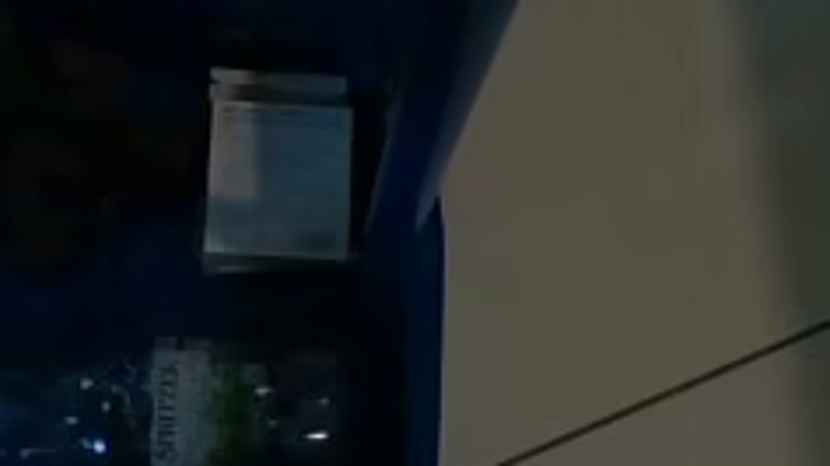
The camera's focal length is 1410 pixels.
Q1. How wide does the hand have to open to take the small white packet, in cm? Return JSON.
A1. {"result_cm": 6.6}

